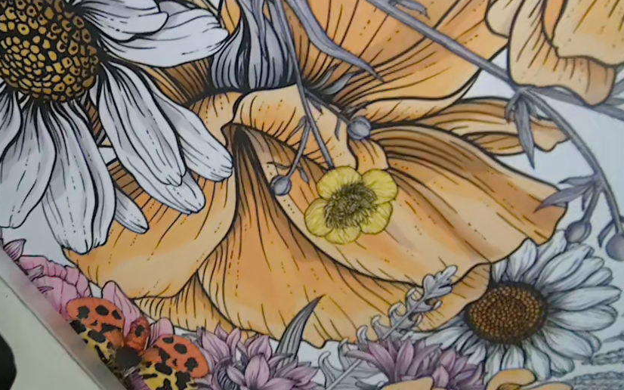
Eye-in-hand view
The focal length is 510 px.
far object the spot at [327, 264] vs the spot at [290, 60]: The spot at [327, 264].
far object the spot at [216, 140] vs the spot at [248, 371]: The spot at [248, 371].
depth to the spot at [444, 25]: 34 centimeters.
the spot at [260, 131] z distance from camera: 36 centimeters.
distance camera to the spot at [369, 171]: 38 centimeters.
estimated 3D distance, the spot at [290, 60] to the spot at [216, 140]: 7 centimeters.
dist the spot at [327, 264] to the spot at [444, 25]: 18 centimeters.
